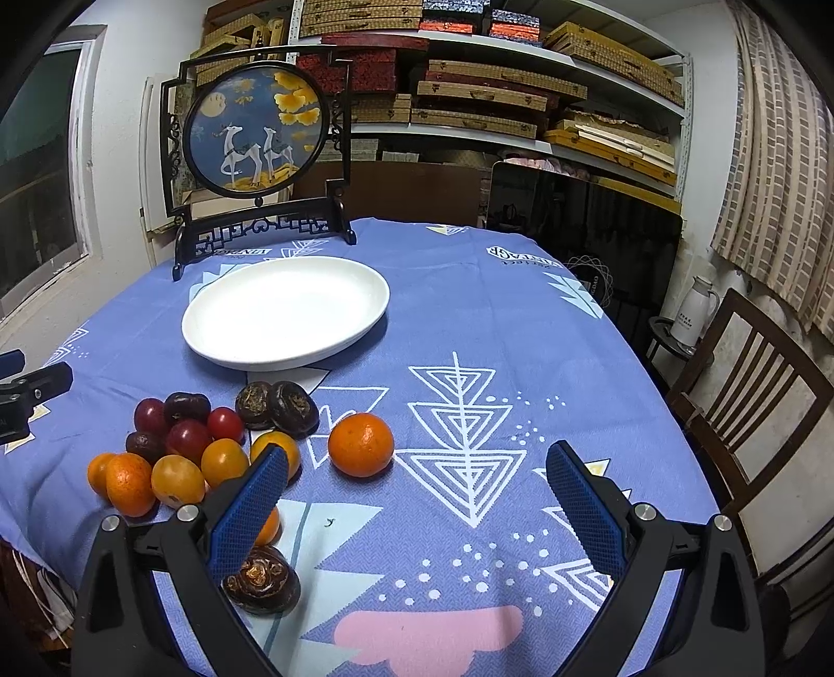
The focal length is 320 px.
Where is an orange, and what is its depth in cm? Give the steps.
Position in the image: (360, 442)
Edges: (329, 457), (392, 434)
Size in pixels = sqrt((392 - 329)^2 + (457 - 434)^2) = 67 px
Physical size ≈ 4.5 cm
Depth = focal length * physical size / size in pixels = 320 * 4.5 / 67 = 21.5 cm
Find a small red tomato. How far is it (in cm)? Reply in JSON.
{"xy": [224, 424], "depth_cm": 20.6}
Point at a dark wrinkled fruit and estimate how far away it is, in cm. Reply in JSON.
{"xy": [293, 412], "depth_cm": 22.6}
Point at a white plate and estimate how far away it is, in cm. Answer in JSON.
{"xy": [282, 313], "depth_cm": 37.3}
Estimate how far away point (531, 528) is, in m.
0.18
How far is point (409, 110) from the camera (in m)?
1.02
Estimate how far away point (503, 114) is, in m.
1.04
